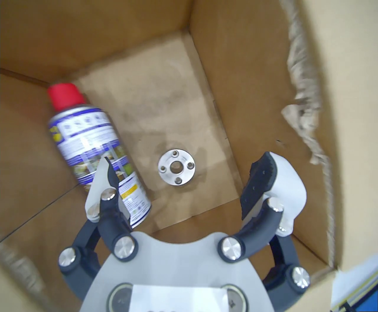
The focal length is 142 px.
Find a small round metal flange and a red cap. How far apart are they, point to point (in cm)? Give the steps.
Small round metal flange: pixel (177, 167), depth ≈ 21.9 cm
Red cap: pixel (63, 95), depth ≈ 15.5 cm
Difference in the image plane ≈ 15.6 cm
Depth difference = 21.9 - 15.5 = 6.4 cm
Straight-line distance = √(difference in the image plane² + depth difference²) = √(15.6² + 6.4²) = 16.9 cm
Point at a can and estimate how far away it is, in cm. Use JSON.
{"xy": [97, 147], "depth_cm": 15.8}
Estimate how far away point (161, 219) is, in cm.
24.7
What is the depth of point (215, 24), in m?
0.134
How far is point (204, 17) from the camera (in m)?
0.146
